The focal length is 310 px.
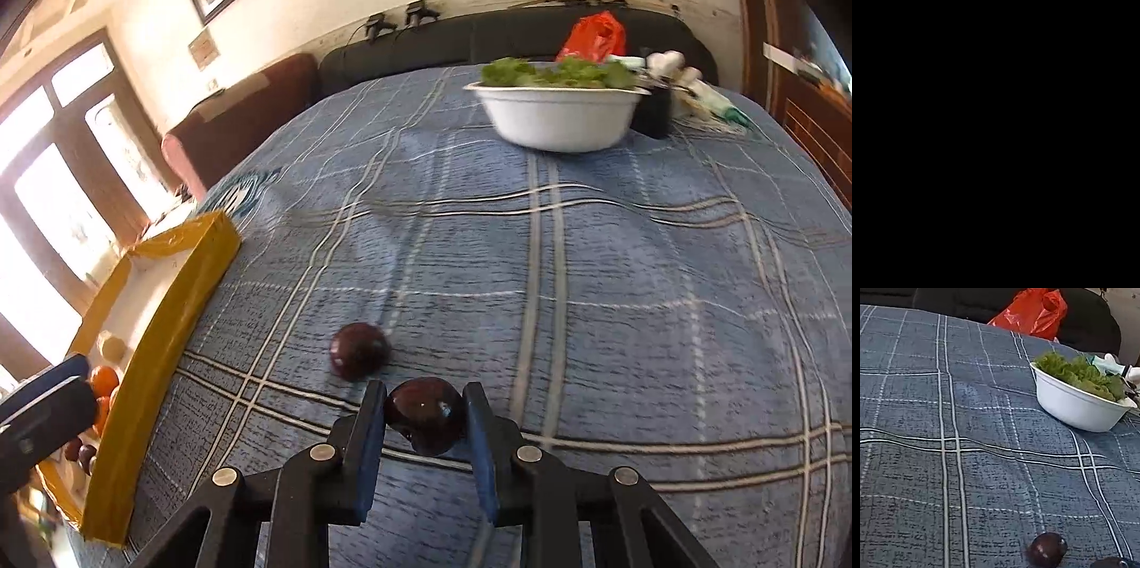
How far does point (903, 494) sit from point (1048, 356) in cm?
26.1

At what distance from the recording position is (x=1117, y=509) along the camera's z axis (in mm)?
306

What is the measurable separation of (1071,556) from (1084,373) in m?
0.274

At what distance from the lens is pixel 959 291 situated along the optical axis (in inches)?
54.70

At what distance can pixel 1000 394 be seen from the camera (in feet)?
1.343

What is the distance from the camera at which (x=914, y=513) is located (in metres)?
0.226

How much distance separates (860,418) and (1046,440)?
0.206 m

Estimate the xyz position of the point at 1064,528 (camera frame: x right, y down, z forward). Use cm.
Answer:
(5.9, 8.5, 26.2)

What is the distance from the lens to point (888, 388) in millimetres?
368

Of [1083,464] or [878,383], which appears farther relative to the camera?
[878,383]

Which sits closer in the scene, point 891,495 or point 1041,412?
point 891,495

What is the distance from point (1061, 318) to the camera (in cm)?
103.6

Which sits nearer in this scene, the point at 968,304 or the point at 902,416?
the point at 902,416

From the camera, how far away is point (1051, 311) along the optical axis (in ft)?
3.421

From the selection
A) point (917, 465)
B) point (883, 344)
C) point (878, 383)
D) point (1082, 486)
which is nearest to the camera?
point (917, 465)

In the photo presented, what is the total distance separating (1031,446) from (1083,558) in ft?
0.471

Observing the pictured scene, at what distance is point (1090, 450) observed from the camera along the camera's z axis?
0.358 meters

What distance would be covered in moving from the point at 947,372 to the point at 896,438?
181mm

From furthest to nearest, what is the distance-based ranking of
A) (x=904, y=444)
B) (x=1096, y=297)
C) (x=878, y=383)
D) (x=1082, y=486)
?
(x=1096, y=297) → (x=878, y=383) → (x=1082, y=486) → (x=904, y=444)

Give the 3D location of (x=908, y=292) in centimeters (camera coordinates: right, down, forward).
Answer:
(-39.0, -65.6, 133.5)

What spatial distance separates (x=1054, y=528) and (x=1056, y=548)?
0.140 feet

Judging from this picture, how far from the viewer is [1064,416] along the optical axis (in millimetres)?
380

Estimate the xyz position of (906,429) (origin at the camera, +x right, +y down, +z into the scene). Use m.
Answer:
(-0.096, 0.000, 0.314)
